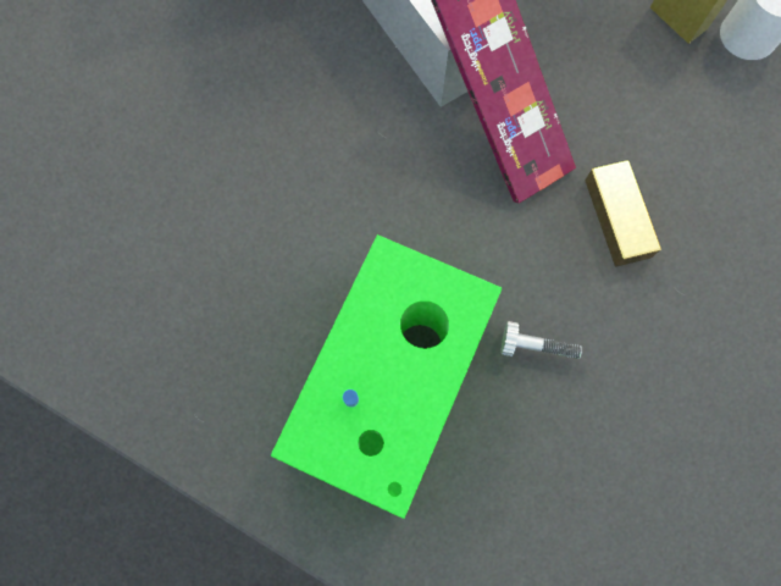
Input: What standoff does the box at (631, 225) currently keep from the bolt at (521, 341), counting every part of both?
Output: ~2.2 inches.
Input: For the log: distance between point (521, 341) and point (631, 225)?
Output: ~3.7 inches.
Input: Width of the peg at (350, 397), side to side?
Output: ~0.3 inches.
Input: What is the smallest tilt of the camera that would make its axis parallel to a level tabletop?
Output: ~75 deg.
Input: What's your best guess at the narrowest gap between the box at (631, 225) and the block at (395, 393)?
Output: ~3.2 inches.
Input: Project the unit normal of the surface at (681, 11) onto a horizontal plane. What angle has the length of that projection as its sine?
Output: ~90 deg.
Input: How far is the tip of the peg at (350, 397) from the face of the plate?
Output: ~0.4 inches.
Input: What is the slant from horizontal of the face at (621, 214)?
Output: ~0 deg.
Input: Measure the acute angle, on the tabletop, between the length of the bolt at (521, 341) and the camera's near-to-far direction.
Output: ~79 deg.
